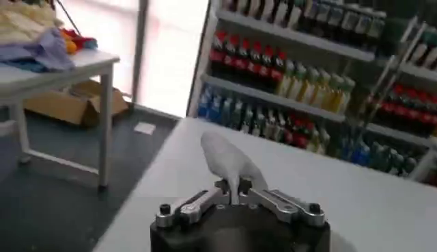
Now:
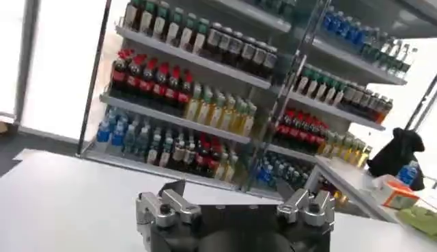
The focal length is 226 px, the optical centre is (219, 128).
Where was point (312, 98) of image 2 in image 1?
[431, 69]
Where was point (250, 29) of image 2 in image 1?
out of view
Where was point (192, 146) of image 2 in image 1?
[283, 123]
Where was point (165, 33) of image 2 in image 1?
[261, 9]
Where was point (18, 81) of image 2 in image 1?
[134, 67]
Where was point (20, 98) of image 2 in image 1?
[135, 81]
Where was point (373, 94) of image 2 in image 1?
out of view
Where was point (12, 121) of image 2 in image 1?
[130, 100]
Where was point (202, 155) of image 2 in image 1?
[292, 133]
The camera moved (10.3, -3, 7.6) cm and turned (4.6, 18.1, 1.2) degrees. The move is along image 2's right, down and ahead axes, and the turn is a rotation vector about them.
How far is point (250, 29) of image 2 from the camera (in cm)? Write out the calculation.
Match in image 1: out of view, so can't triangulate
Estimated depth: about 147.0 cm
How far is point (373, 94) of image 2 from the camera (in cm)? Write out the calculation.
Match in image 1: out of view, so can't triangulate
Estimated depth: about 156.0 cm
